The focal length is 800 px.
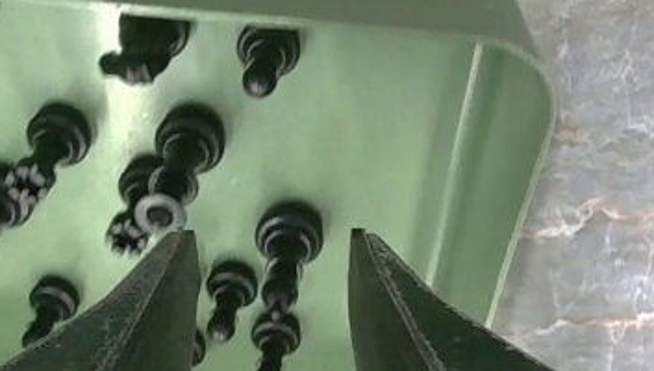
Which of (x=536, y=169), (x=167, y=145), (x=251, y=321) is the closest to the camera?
(x=536, y=169)

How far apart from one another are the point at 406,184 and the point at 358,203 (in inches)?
0.58

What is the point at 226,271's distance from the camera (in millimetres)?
238

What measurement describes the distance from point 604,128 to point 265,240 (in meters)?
0.10

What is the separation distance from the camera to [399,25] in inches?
5.24

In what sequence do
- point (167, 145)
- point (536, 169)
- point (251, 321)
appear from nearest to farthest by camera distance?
point (536, 169), point (167, 145), point (251, 321)

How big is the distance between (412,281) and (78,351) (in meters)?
0.05

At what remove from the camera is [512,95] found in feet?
0.56

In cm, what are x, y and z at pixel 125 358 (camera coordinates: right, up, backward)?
(-2.2, -1.9, -8.7)

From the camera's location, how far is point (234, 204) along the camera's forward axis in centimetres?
22.9

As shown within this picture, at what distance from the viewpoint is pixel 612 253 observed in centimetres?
23.0

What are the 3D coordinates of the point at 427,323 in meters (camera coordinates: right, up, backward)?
(0.012, -0.017, -0.100)

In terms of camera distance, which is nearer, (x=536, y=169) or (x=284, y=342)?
(x=536, y=169)

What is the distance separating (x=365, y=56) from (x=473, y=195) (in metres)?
0.04

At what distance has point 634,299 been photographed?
240mm

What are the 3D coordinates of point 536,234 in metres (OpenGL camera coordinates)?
(0.058, -0.014, -0.229)

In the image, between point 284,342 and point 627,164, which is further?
point 284,342

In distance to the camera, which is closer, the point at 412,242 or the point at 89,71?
the point at 89,71

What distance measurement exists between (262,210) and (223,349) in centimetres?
5.8

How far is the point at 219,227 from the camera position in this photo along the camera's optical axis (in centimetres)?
23.4

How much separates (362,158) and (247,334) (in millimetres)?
77

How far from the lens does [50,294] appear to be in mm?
248

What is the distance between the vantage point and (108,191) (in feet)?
0.75
